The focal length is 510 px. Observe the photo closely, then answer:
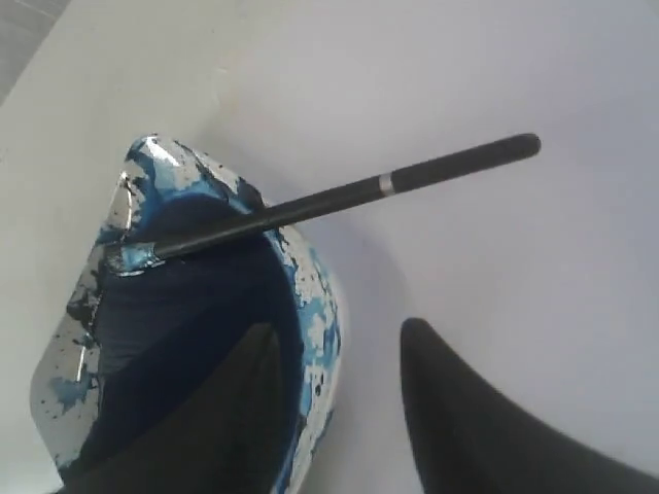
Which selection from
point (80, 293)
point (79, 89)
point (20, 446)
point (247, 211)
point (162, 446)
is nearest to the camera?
point (162, 446)

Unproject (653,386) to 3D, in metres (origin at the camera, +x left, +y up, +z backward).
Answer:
(-0.105, -0.052, -0.166)

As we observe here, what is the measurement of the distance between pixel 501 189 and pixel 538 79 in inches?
1.85

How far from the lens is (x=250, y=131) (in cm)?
31.7

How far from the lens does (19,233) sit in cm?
51.8

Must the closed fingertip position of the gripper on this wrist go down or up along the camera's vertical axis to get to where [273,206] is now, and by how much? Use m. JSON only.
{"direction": "up", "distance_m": 0.043}

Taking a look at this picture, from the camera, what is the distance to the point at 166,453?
0.070m

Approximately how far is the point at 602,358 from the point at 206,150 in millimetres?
260

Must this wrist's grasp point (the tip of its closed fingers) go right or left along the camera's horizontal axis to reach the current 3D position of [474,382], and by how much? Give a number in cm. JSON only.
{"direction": "right", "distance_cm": 2.3}

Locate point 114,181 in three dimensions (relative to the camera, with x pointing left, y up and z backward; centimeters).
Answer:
(17.2, 3.5, -41.1)

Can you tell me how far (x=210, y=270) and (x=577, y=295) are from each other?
0.202 m

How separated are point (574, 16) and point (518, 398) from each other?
0.497 feet

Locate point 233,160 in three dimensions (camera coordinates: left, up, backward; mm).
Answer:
(61, 42, -323)

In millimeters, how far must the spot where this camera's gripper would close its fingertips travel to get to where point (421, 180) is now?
89

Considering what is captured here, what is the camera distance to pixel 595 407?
0.175m

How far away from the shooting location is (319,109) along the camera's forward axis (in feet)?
0.928

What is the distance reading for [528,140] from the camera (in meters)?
0.162

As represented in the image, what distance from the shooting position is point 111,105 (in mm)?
439

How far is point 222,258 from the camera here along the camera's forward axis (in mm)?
301

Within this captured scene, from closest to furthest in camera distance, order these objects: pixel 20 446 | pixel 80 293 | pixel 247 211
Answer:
1. pixel 247 211
2. pixel 80 293
3. pixel 20 446

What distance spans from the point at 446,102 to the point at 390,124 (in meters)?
0.030

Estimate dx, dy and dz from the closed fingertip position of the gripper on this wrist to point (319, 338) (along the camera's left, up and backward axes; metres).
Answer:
(0.006, -0.019, -0.116)

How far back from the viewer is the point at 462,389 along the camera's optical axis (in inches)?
3.35

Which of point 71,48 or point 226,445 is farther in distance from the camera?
point 71,48

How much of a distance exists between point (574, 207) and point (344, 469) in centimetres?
15.1

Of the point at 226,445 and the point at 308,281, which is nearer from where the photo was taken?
the point at 226,445
